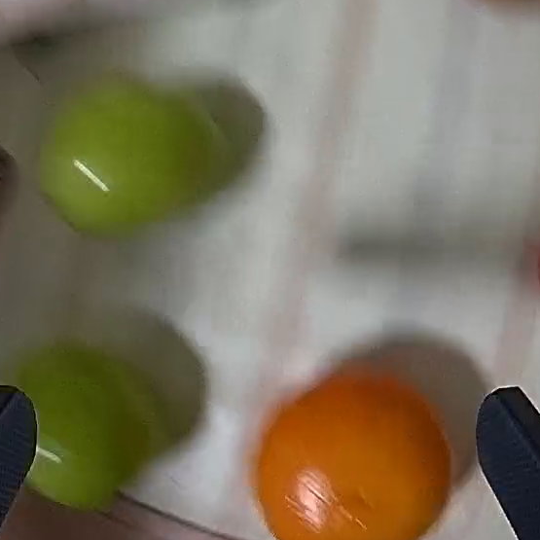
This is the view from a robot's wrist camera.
With the green fruit at (130, 154) as the reference, is the orange at (352, 475) to its left or right in the image?
right

In the robot's view, is the green fruit at (130, 154) narrower than 140 millimeters?
yep

vertically in the picture, does the green fruit at (130, 154) go down or up to reach the orange at (352, 475)?
down

